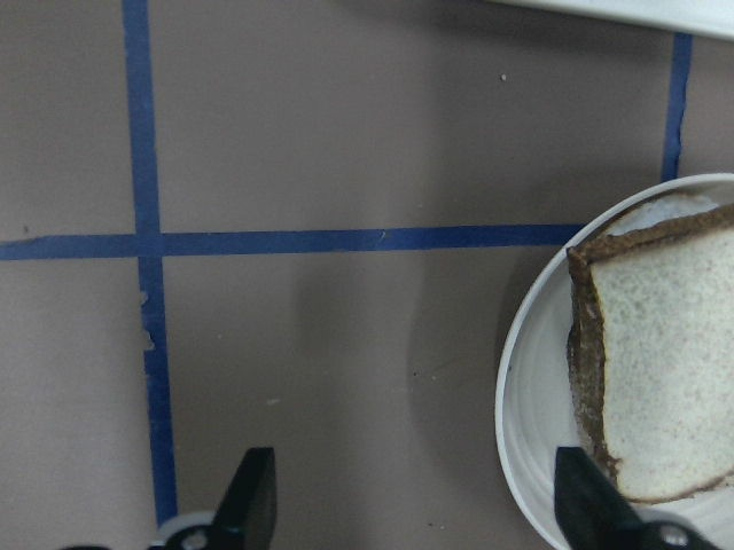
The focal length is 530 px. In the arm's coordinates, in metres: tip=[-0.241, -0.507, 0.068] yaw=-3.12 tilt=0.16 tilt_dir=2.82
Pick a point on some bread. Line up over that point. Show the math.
Bread: at (650, 338)
Where the gripper would land: (368, 368)
Error right in the picture ≈ 0.106 m
Error up in the picture ≈ 0.023 m
Picture right, in the arm's axes = (cos(yaw), sin(yaw)) = (cos(-3.12), sin(-3.12)) = (-1.000, -0.022)
Picture up, in the arm's axes = (-sin(yaw), cos(yaw)) = (0.022, -1.000)
Move = error right × picture right + error up × picture up = 0.106 × (-1.000, -0.022) + 0.023 × (0.022, -1.000) = (-0.105, -0.025) m
New position = tip + move = (-0.241, -0.507) + (-0.105, -0.025) = (-0.346, -0.532) m
Length of the move = √((-0.105)² + (-0.025)²) = 0.108 m
Lined up before moving (within 0.02 m)? 0.108 ≥ 0.02, so no
